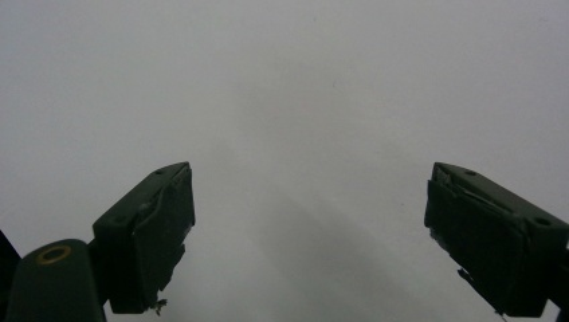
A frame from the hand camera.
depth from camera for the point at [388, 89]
0.178 meters.
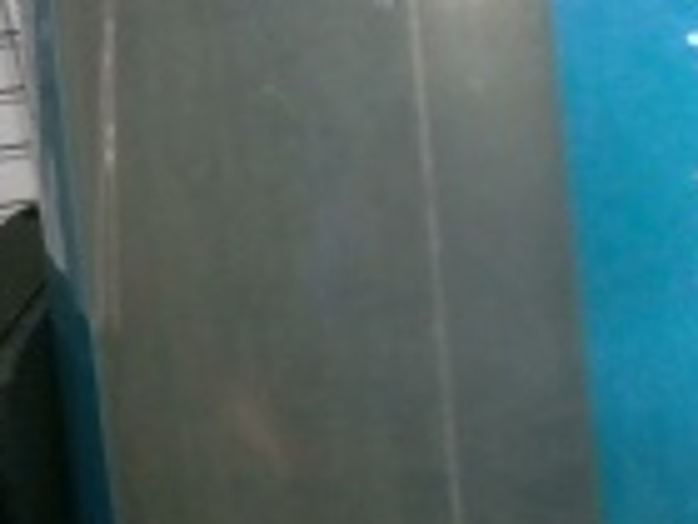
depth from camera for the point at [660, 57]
0.063 meters.
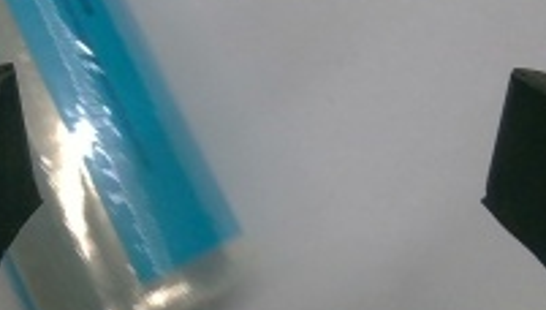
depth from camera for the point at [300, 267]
0.186 meters.
